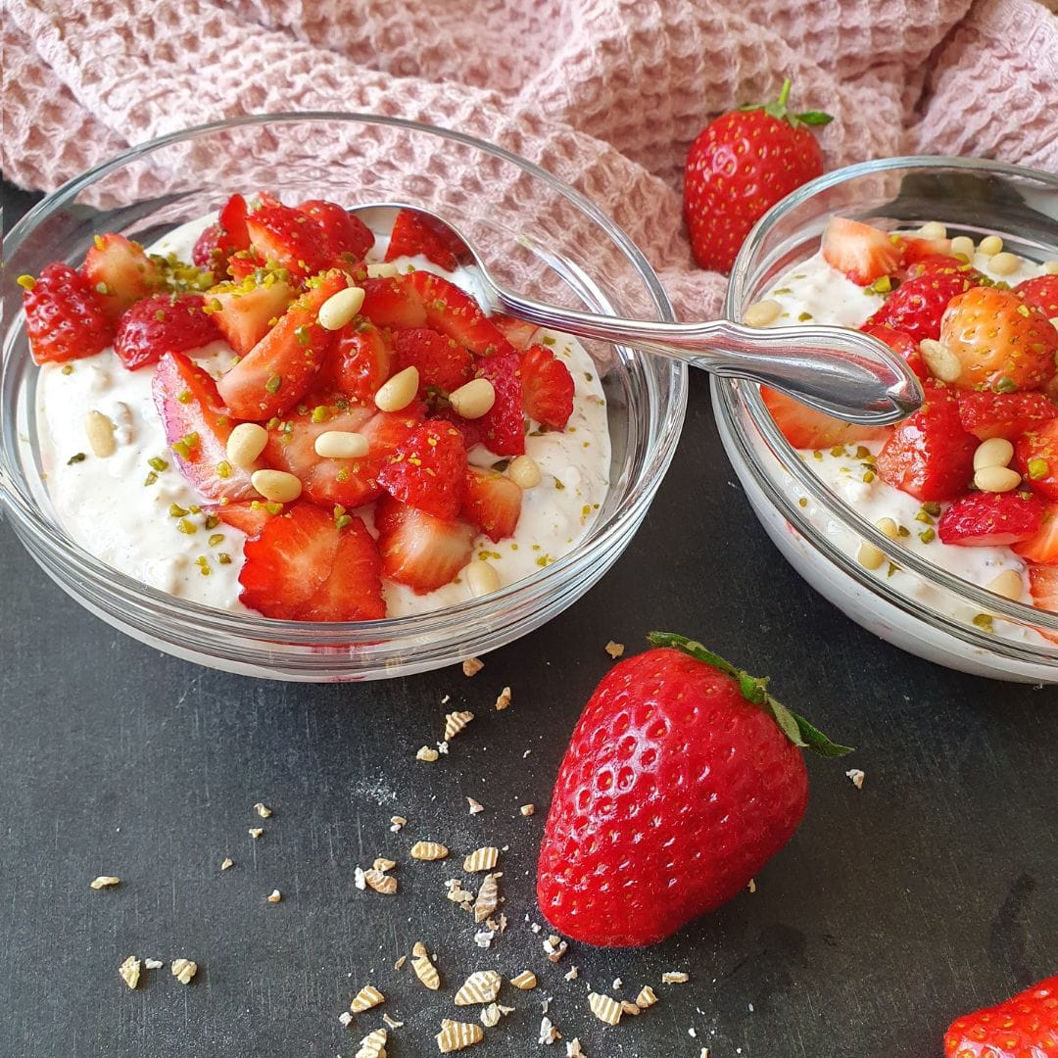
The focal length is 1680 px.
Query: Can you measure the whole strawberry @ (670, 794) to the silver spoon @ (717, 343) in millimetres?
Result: 85
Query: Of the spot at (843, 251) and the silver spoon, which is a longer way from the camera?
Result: spot at (843, 251)
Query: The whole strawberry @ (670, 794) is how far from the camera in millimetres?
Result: 294
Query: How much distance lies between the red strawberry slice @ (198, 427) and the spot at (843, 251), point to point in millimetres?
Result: 151
